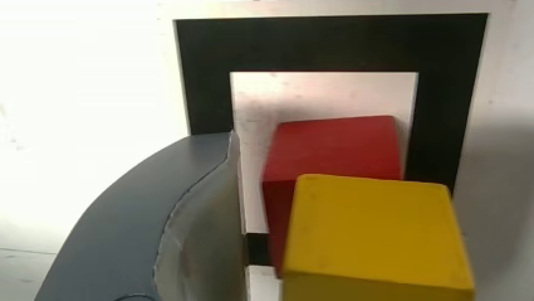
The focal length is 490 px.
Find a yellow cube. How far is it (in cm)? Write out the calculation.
Position in the image: (376, 270)
Endpoints: (285, 255), (471, 269)
Apparent size = sqrt((471 - 285)**2 + (269 - 255)**2) = 187 px
Actual size ~ 4.0 cm
Distance = focal length * actual size / apparent size = 490 * 4.0 / 187 = 10.5 cm
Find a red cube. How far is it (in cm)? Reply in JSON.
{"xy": [358, 147], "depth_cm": 15.3}
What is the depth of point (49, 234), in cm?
23.3
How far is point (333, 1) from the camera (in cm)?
15.0
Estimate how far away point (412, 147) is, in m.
0.172
